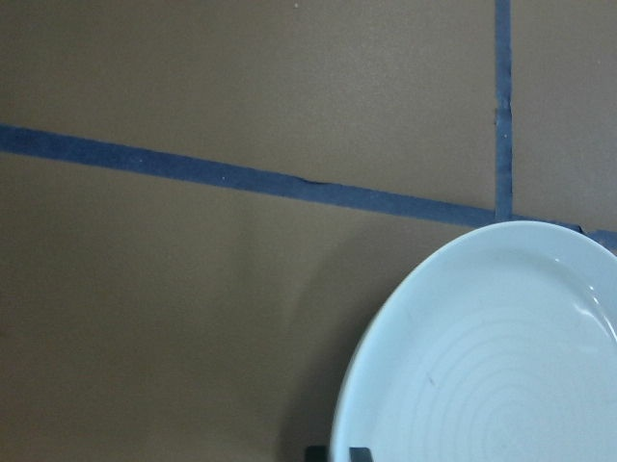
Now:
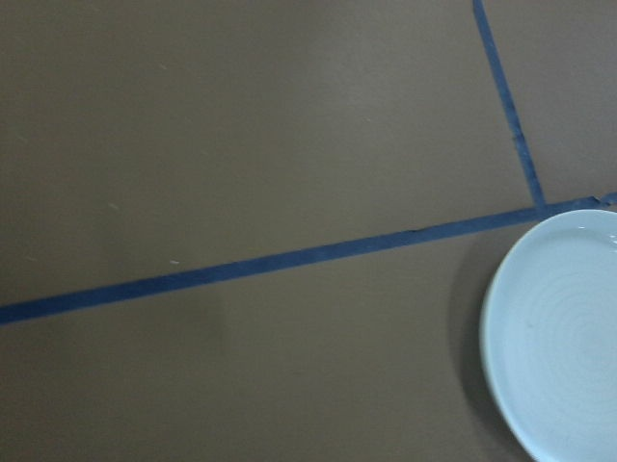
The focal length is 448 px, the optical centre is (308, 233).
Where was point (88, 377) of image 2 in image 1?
out of view
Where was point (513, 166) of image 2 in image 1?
[483, 142]
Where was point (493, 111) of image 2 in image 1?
[479, 59]
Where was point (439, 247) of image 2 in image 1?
[333, 216]
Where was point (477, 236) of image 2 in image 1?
[397, 220]
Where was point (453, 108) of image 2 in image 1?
[425, 31]
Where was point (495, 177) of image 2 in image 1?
[451, 148]
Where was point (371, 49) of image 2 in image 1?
out of view
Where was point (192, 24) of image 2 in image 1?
out of view
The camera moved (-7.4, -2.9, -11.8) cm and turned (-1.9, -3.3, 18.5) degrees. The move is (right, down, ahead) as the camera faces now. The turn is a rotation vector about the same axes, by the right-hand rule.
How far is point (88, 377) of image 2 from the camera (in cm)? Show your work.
In image 1: out of view, so can't triangulate
Estimated depth ~ 25.8 cm
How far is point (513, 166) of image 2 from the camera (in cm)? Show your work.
In image 1: (483, 142)
Lens distortion: small
Corrected for the turn = (483, 142) rotated by (1.9, 3.3, -18.5) degrees = (473, 68)
Disparity in y = 68 - 166 = -98 px
Pixels from centre = 68 - 233 = -165 px
Depth = (focal length * move down - pixels from centre * move ahead) / disparity = (448 * (-2.9) - (-165) * (-11.8)) / (-98) = (-1299.2 - 1947) / (-98) = -3246.2 / (-98) = 33.1 cm
